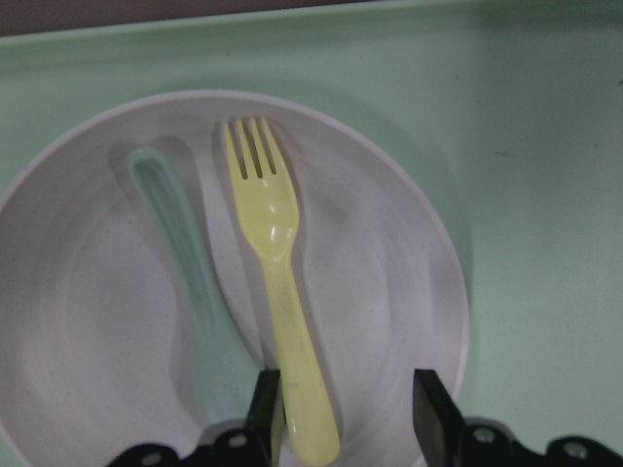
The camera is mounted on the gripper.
camera depth of pixel (72, 63):
177 millimeters
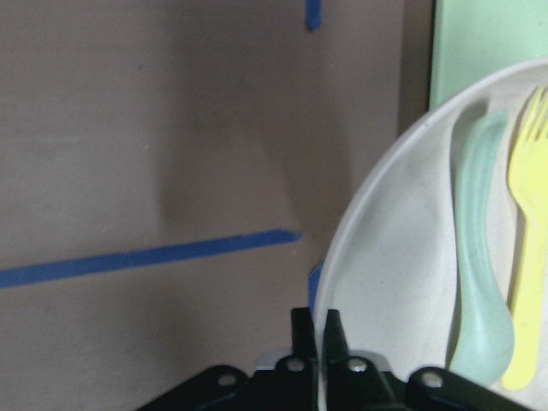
camera depth of pixel (361, 280):
182 millimeters
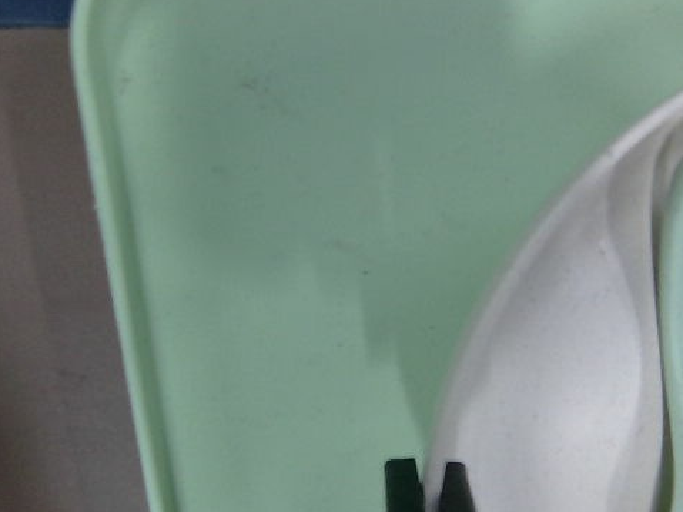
camera depth of pixel (364, 472):
218 millimeters
